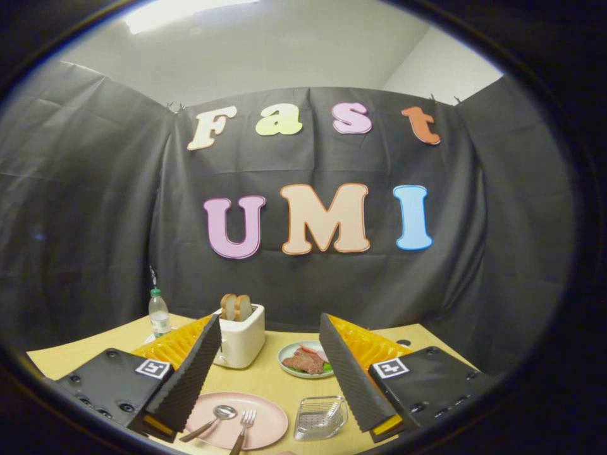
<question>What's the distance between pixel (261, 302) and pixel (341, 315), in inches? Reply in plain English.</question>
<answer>Taking depth into account, pixel (261, 302) and pixel (341, 315) are 13.1 in apart.</answer>
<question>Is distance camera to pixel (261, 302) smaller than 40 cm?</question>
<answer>no</answer>
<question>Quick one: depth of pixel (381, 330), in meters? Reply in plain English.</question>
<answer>Pixel (381, 330) lies at roughly 0.652 m from the camera.</answer>
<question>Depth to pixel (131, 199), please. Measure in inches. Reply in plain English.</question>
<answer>The depth of pixel (131, 199) is 29.3 in.</answer>
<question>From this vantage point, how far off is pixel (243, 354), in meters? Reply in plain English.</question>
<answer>From the lens, pixel (243, 354) is about 0.412 m away.</answer>
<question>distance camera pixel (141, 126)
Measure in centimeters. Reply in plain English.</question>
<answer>The camera is separated from pixel (141, 126) by 75.4 cm.</answer>
